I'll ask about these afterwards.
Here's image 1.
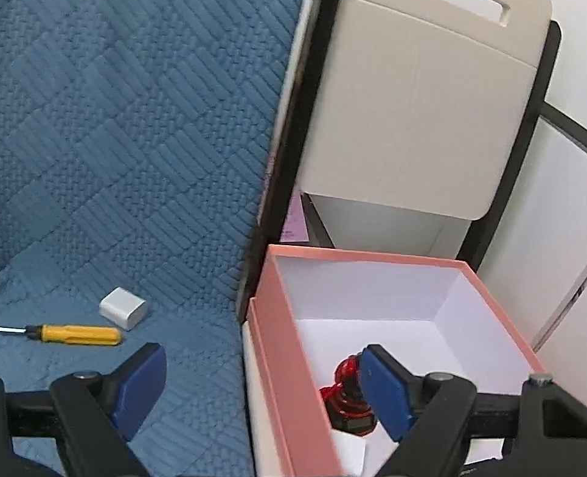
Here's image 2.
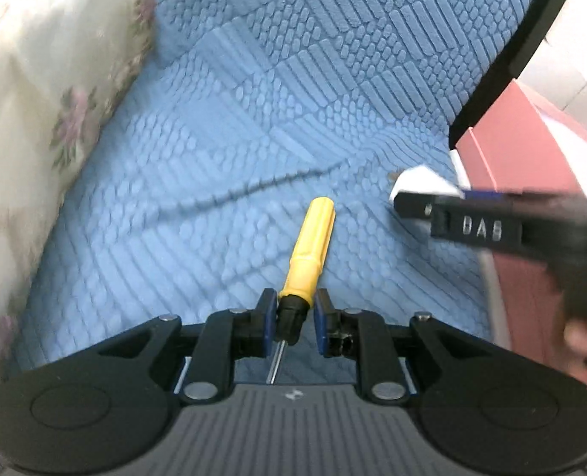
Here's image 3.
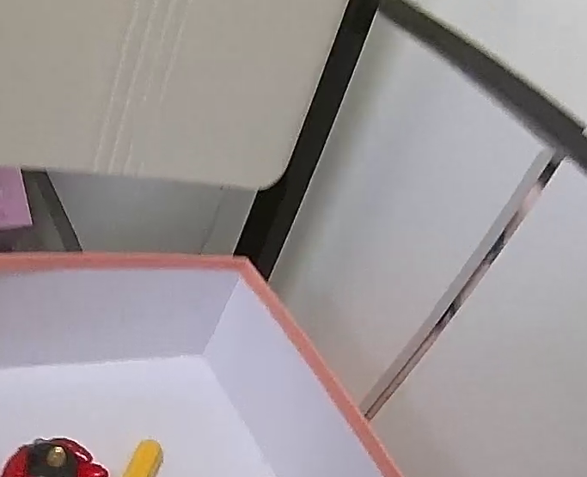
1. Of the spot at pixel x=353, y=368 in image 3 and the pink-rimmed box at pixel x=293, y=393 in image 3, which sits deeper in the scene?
the spot at pixel x=353, y=368 in image 3
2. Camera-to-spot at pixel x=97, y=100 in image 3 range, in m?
0.44 meters
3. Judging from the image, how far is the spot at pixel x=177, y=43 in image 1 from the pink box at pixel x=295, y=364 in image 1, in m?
0.36 meters
